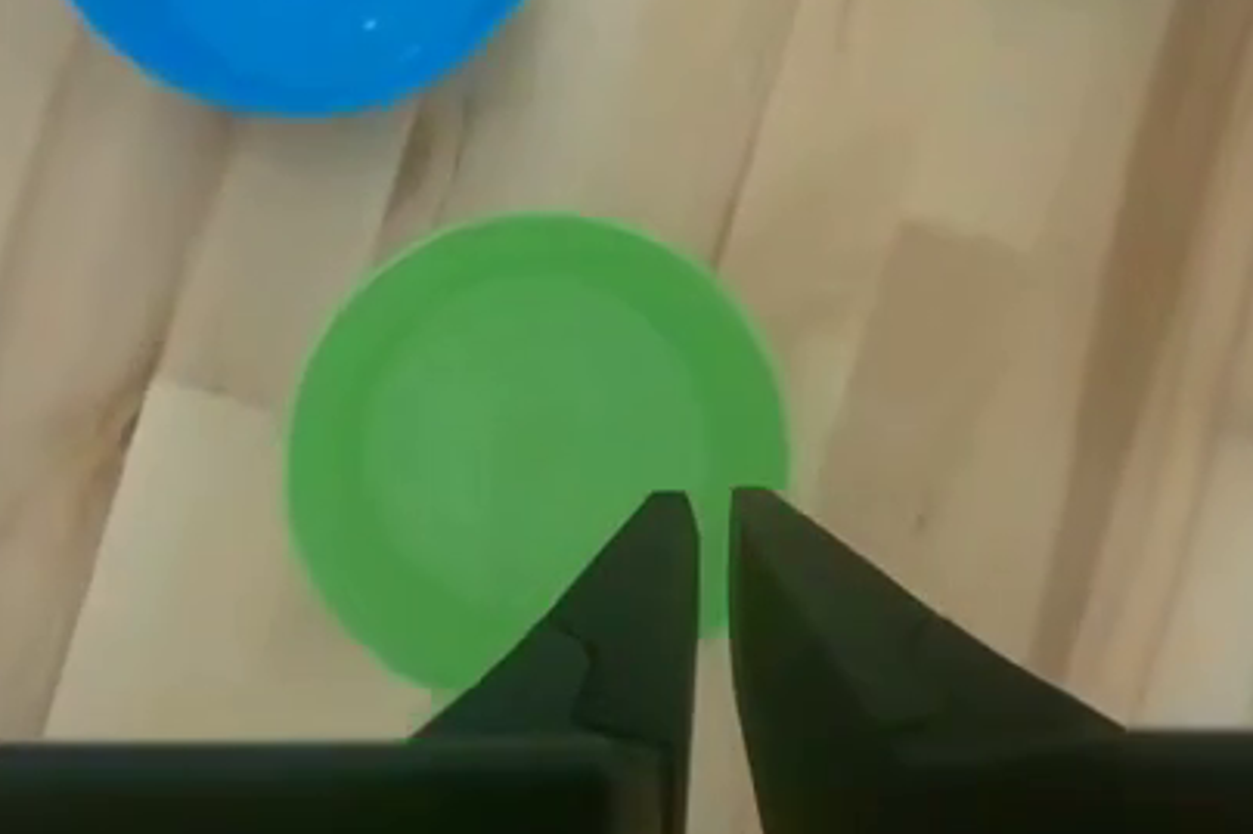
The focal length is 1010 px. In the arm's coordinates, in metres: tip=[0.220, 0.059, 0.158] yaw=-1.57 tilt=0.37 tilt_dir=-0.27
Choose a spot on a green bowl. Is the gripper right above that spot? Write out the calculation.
Green bowl: pixel (522, 444)
Where the gripper would land: (598, 422)
Offset right in the picture ≈ -0.021 m
Offset up in the picture ≈ -0.006 m
Picture right, in the arm's axes = (cos(yaw), sin(yaw)) = (cos(-1.57), sin(-1.57)) = (0.001, -1.000)
Picture up, in the arm's axes = (-sin(yaw), cos(yaw)) = (1.000, 0.001)
Move = offset right * picture right + offset up * picture up = -0.021 * (0.001, -1.000) + (-0.006) * (1.000, 0.001) = (-0.006, 0.021) m
Goal = tip + move = (0.220, 0.059) + (-0.006, 0.021) = (0.214, 0.080) m
Length of the move = sqrt((-0.006)^2 + 0.021^2) = 0.022 m
Lined up (within 0.02 m)? 0.022 >= 0.02, so no
